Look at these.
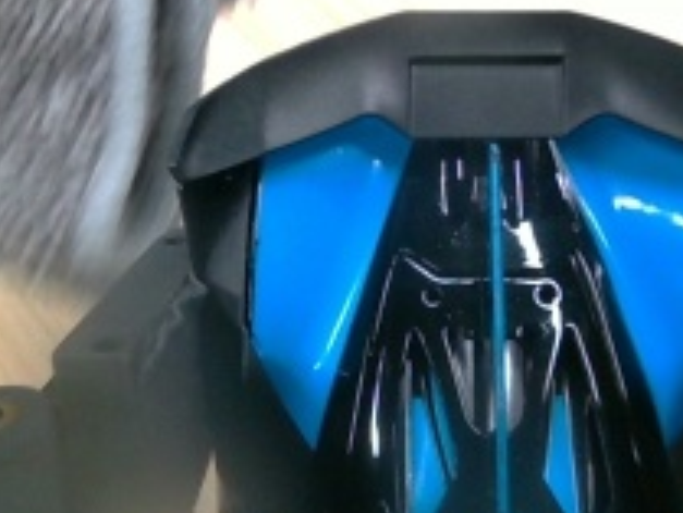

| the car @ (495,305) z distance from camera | 7 centimetres |
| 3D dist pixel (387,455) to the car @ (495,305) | 2 centimetres |
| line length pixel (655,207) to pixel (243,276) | 4 centimetres |
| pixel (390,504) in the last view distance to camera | 8 centimetres |
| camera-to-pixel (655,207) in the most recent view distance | 7 centimetres |
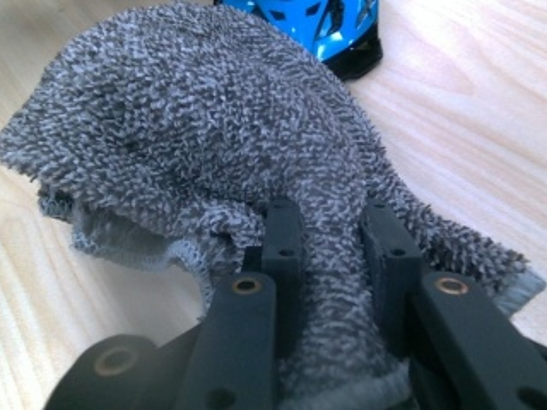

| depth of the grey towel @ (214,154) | 9 centimetres |
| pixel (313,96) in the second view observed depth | 11 centimetres |
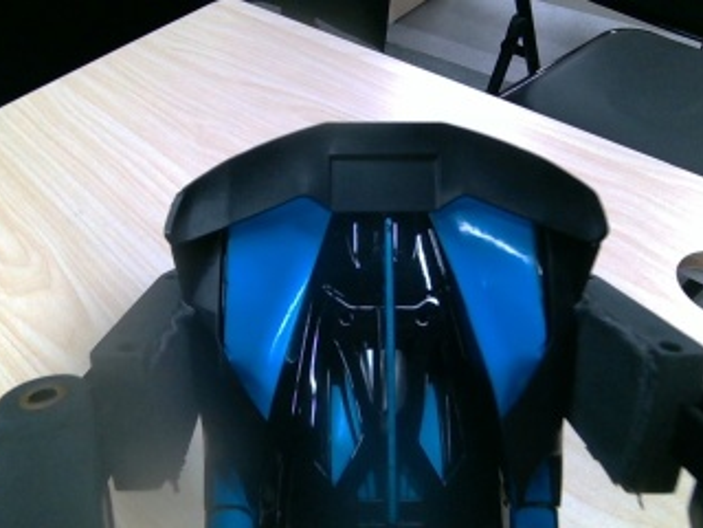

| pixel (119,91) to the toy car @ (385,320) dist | 46 centimetres |
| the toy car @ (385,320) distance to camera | 8 centimetres |
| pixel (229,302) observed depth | 8 centimetres |
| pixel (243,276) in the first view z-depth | 8 centimetres |
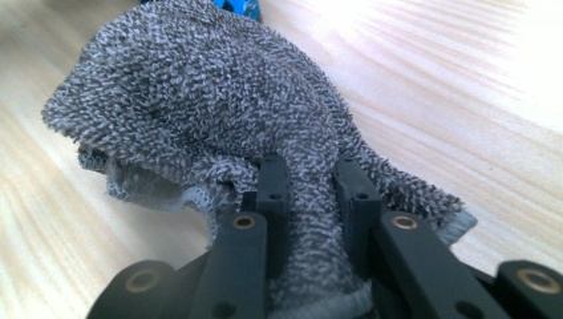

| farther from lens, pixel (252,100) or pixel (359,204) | Pixel (252,100) |
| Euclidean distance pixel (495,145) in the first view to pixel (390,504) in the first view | 4 centimetres |
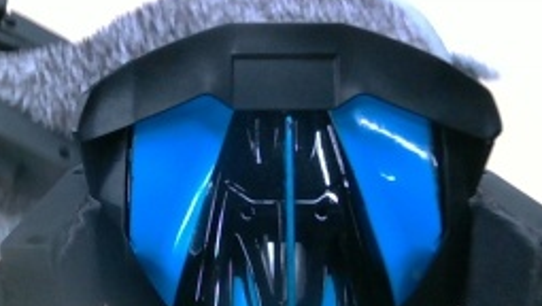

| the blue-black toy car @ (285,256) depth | 8 centimetres |
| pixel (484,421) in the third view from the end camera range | 8 centimetres |
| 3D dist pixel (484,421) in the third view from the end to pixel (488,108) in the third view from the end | 36 centimetres |
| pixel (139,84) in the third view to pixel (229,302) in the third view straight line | 44 centimetres |
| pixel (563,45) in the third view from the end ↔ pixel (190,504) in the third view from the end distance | 156 centimetres |
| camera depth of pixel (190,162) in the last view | 8 centimetres |
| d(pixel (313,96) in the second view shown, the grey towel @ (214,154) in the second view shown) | 3 centimetres |
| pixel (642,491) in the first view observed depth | 7 centimetres |
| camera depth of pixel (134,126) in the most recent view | 8 centimetres |
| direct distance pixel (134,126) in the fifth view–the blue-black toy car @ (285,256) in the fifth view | 3 centimetres |
